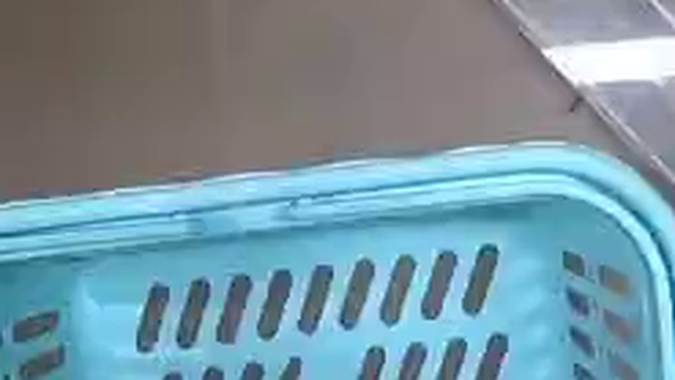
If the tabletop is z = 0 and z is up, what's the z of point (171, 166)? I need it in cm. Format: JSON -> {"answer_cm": 0.0}
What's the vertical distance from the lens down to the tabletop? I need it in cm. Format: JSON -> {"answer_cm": 55.5}
